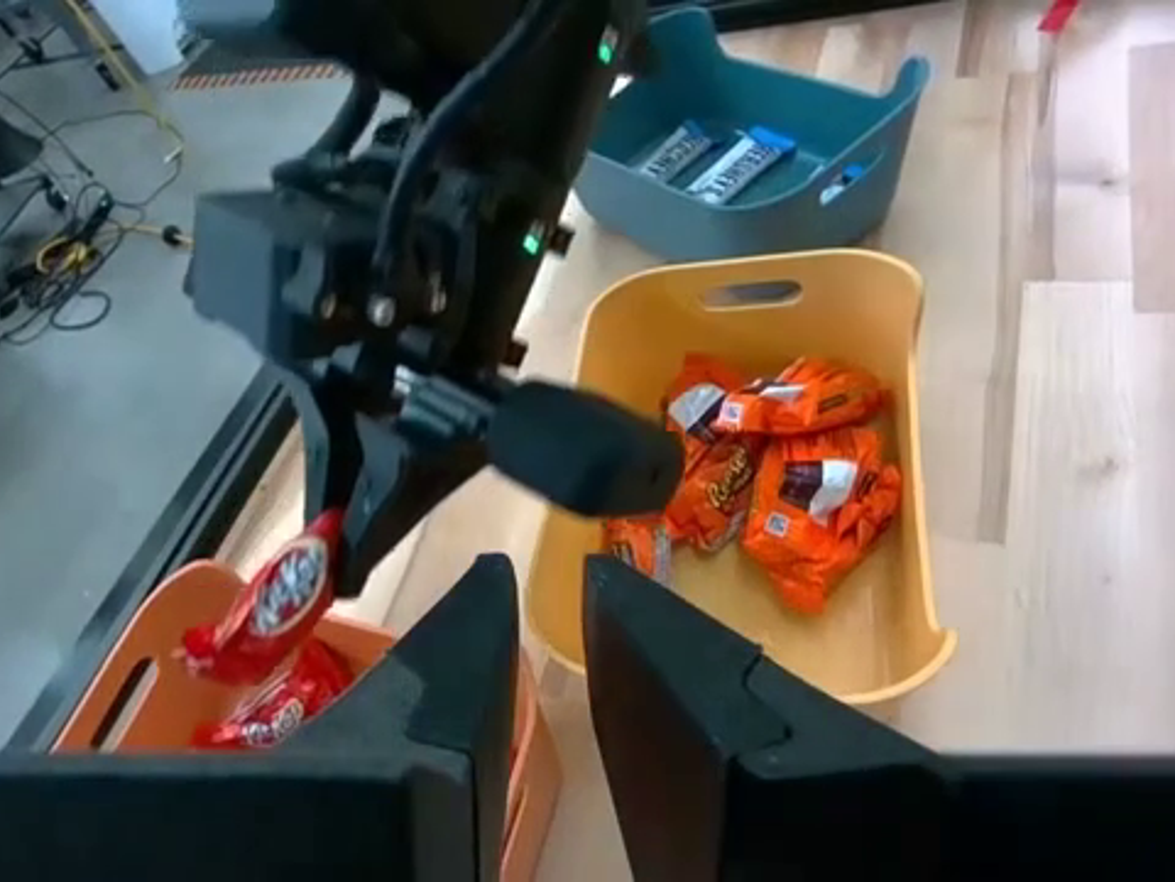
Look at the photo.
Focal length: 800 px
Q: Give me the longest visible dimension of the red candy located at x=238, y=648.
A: roughly 5.6 cm
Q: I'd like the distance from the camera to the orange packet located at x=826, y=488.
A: roughly 32.1 cm
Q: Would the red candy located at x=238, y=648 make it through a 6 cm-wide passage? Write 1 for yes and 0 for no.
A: 1
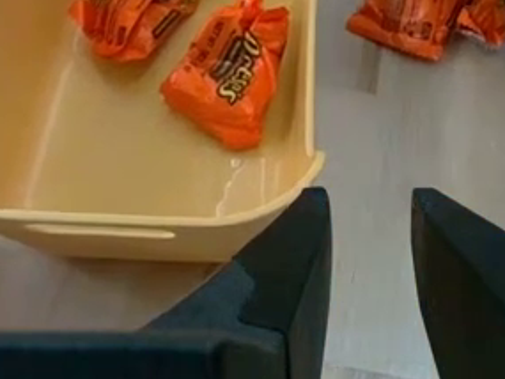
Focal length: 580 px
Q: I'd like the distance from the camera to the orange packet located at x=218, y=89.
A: roughly 25.6 cm
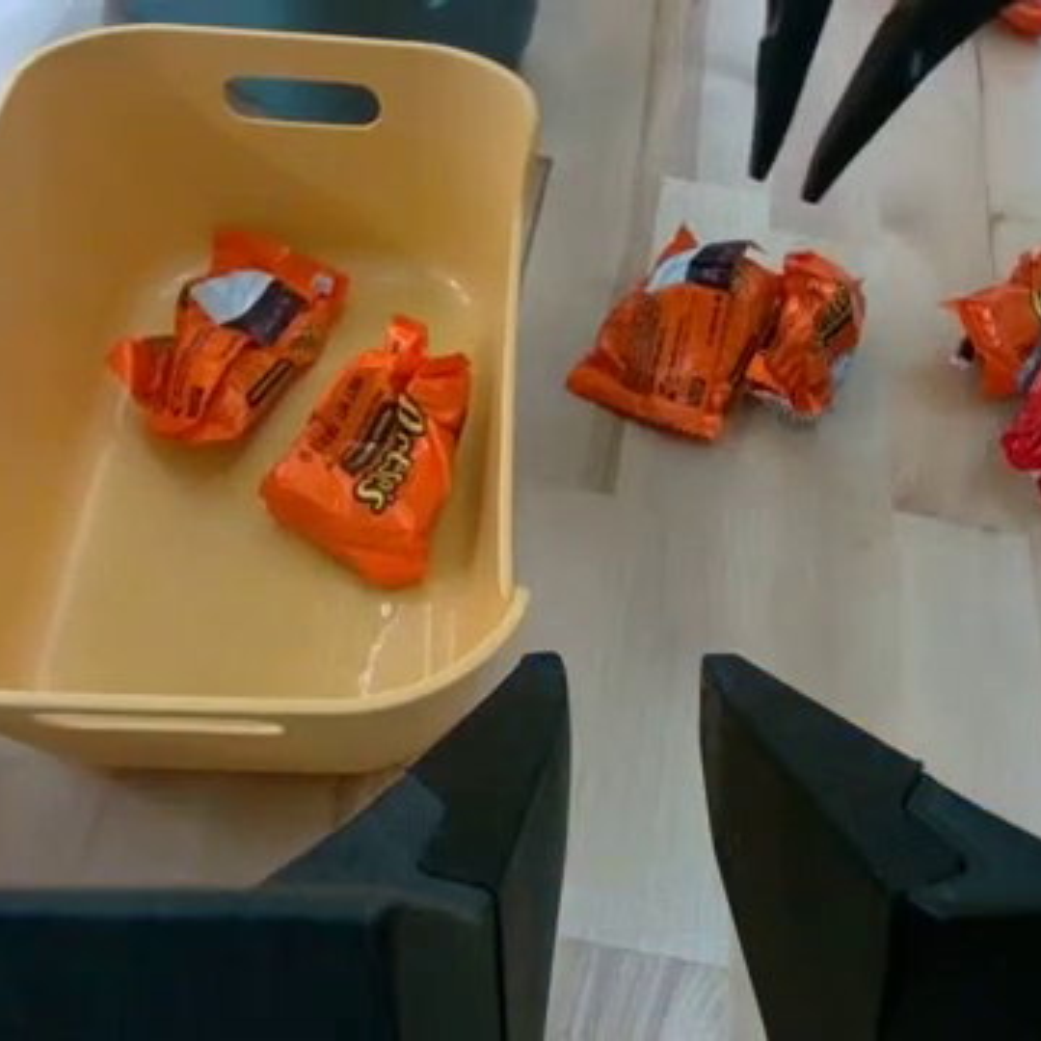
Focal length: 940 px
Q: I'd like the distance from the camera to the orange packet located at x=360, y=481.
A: roughly 25.7 cm
